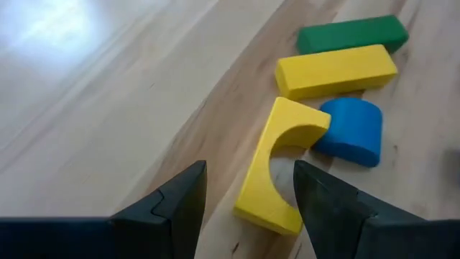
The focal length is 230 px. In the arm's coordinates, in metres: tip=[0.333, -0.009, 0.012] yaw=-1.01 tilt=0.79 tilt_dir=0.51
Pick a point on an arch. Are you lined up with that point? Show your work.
Arch: at (261, 192)
Where the gripper would land, going straight down: (253, 172)
Gap right in the picture ≈ 0.003 m
Gap up in the picture ≈ -0.010 m
Picture right, in the arm's axes = (cos(yaw), sin(yaw)) = (cos(-1.01), sin(-1.01)) = (0.532, -0.847)
Picture up, in the arm's axes = (-sin(yaw), cos(yaw)) = (0.847, 0.532)
Move = gap right * picture right + gap up * picture up = 0.003 * (0.532, -0.847) + (-0.010) * (0.847, 0.532) = (-0.007, -0.008) m
New position = tip + move = (0.333, -0.009) + (-0.007, -0.008) = (0.326, -0.017) m
Length of the move = sqrt((-0.007)^2 + (-0.008)^2) = 0.011 m
Lined up (within 0.02 m)? 0.011 < 0.02, so yes
